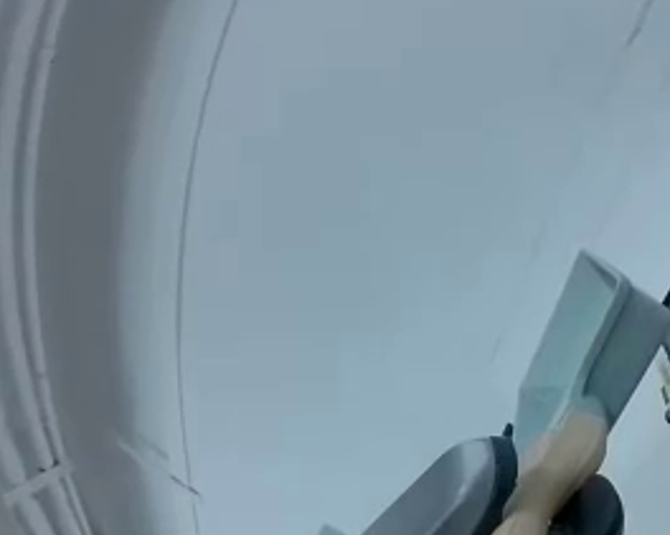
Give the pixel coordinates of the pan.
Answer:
(582, 351)

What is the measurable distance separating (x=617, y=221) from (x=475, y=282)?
0.337 metres

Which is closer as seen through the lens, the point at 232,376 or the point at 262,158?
the point at 262,158

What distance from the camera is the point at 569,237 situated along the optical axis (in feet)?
2.368

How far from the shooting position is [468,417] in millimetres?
874

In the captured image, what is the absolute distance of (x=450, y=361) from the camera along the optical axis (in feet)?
2.937

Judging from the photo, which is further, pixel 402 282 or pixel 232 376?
pixel 232 376

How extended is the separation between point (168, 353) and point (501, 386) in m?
1.324

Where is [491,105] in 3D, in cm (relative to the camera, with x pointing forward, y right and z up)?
(81.6, 30.5, 36.8)

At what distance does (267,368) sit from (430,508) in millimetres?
1220

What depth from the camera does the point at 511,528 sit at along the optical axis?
0.257ft

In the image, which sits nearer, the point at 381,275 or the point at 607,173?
the point at 607,173

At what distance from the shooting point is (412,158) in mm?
928

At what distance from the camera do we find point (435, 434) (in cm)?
93.4

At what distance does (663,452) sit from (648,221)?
496mm

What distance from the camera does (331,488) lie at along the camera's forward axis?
1.180 meters

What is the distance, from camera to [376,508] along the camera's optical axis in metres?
1.080

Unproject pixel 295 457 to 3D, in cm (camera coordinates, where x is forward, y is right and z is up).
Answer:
(125.6, -16.8, -62.7)
